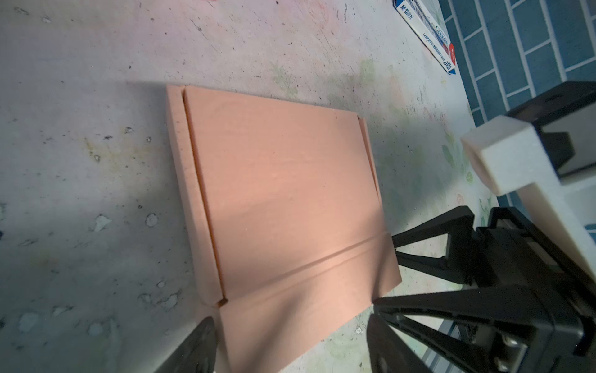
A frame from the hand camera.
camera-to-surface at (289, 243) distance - 0.124m
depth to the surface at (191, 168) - 0.105m
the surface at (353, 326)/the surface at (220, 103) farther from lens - the surface at (353, 326)
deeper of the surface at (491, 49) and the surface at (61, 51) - the surface at (491, 49)
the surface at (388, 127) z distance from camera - 0.289m
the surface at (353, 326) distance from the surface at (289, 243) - 0.134m
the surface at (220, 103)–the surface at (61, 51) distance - 0.093m
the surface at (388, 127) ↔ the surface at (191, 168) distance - 0.273m
